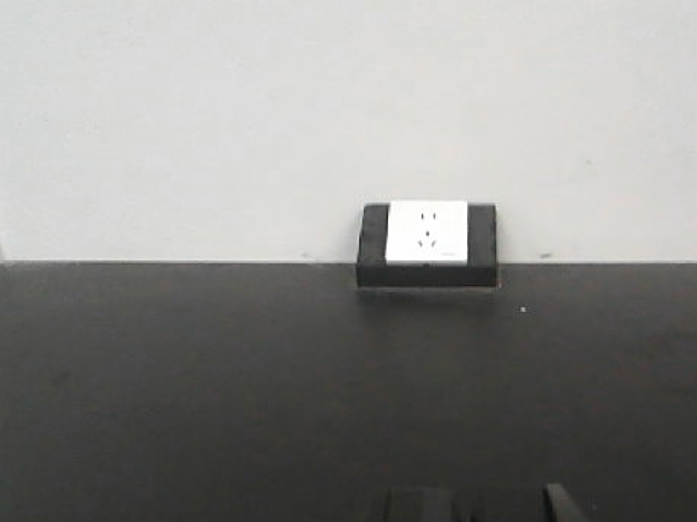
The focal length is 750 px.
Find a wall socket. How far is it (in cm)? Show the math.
Pixel: (426, 229)
Endpoints: (387, 232), (467, 232)
Apparent span = 467 - 387 = 80 px
Physical span ≈ 8.5 cm
Depth = focal length * physical span / apparent span = 750 * 8.5 / 80 = 79.7 cm
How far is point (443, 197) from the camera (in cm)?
83.0
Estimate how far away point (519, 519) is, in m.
0.105
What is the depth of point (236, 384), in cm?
58.0
